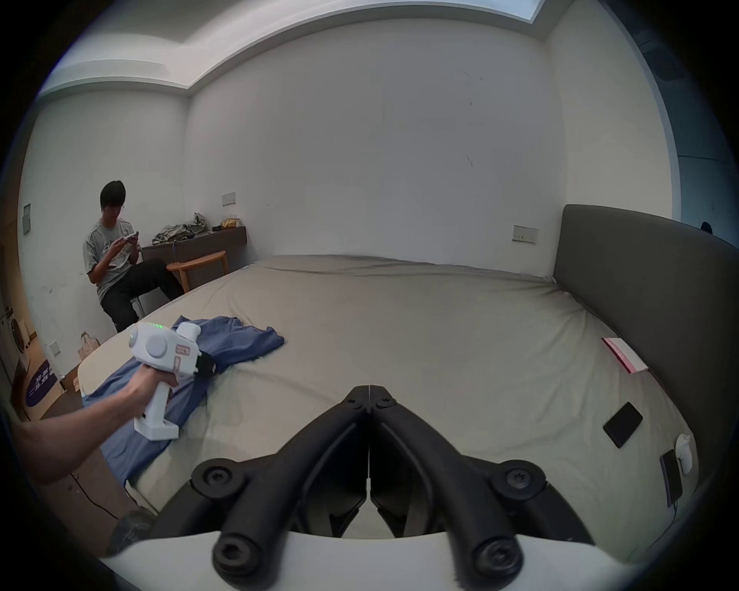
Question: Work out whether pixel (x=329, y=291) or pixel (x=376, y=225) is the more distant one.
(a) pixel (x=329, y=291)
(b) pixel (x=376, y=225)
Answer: b

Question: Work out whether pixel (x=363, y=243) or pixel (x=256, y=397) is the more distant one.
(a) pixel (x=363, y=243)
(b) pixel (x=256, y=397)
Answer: a

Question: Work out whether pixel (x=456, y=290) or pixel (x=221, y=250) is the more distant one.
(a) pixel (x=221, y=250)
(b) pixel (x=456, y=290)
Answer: a

